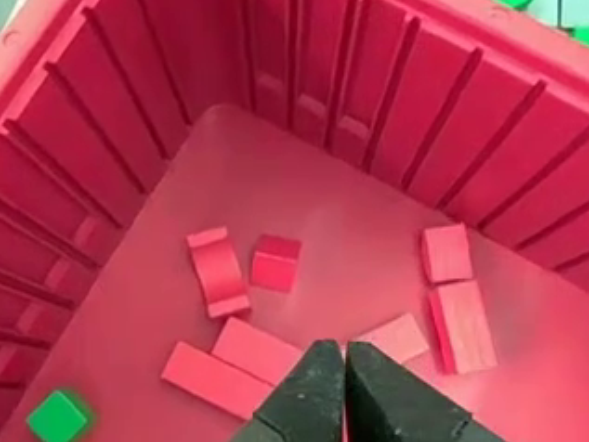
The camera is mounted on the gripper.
Operator: Can you estimate how far the point at (484, 15) is from the point at (396, 251) in cm?
Robot: approximately 20.7 centimetres
Operator: How far apart, point to point, are the point at (560, 255) and the point at (493, 363) in cm?
Robot: approximately 8.9 centimetres
Operator: How far do you reckon the point at (227, 208) is from the point at (515, 242) in cm?
Robot: approximately 21.5 centimetres
Operator: What's the depth of the point at (515, 242) in this frame in cm?
Robot: approximately 44.0 centimetres
Operator: How far does the point at (560, 255) lie from the point of view of this shot in cm?
Robot: approximately 42.2 centimetres
Operator: depth of the point at (396, 251)
Measure in cm.
Robot: approximately 45.6 centimetres
Operator: Which is farther from the spot the photo was taken from, the point at (484, 15) or the point at (504, 268)?
Robot: the point at (504, 268)
Operator: What's the distance to the point at (227, 208) from the camera position in cm?
Robot: approximately 46.2 centimetres
